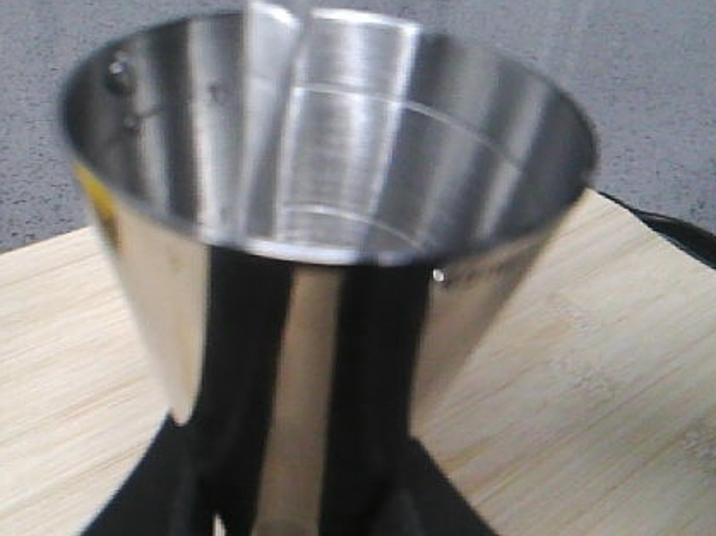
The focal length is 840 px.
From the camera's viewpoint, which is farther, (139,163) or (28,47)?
(28,47)

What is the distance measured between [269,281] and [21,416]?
18.9 centimetres

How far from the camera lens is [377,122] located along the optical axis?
4.16 inches

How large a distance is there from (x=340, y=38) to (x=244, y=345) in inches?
1.74

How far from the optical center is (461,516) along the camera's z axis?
86 mm

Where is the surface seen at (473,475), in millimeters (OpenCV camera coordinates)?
(30, 54, 231)

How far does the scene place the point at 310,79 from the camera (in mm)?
101

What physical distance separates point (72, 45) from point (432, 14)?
231 mm

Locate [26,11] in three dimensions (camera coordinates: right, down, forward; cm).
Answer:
(-20.0, -15.5, 49.1)

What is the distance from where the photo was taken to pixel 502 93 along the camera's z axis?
0.337ft

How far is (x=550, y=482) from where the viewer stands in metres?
0.23

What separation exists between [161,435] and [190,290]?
0.03 m

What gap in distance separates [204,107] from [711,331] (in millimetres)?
235

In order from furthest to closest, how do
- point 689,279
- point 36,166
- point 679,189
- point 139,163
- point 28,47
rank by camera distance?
point 28,47 → point 679,189 → point 36,166 → point 689,279 → point 139,163

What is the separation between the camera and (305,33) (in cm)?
9.6

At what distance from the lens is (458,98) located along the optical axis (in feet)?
0.34

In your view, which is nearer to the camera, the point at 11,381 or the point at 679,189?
the point at 11,381

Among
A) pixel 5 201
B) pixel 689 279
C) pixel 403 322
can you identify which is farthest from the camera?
pixel 5 201

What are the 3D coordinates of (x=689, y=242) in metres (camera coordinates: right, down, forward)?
(0.130, -0.011, 0.346)

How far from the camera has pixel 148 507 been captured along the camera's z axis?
8.1 centimetres

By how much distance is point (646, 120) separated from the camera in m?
0.45

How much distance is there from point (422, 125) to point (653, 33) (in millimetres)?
500

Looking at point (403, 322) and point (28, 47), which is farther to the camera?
point (28, 47)
